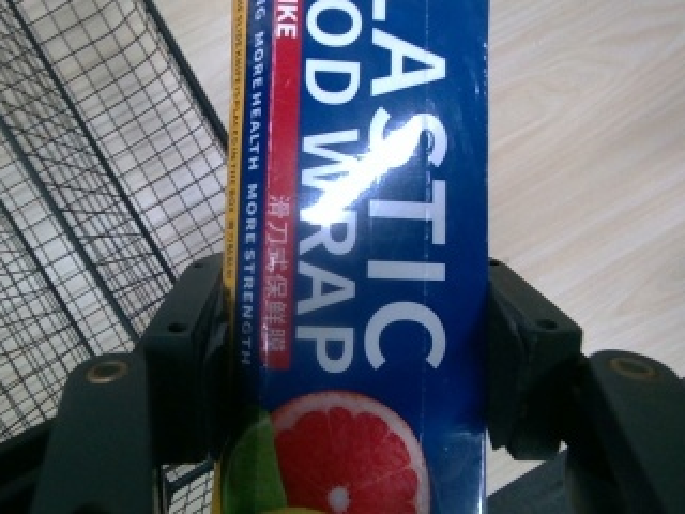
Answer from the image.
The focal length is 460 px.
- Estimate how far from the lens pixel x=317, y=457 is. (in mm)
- Its depth is about 76 mm.
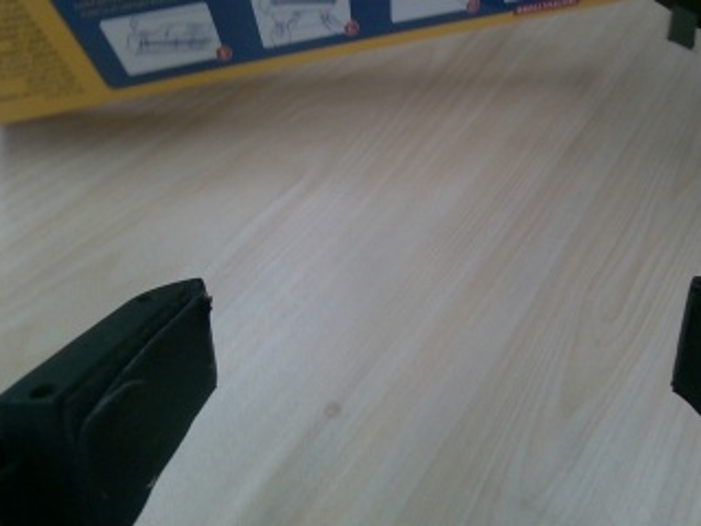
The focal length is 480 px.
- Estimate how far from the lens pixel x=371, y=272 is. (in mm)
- Its depth is about 212 mm.
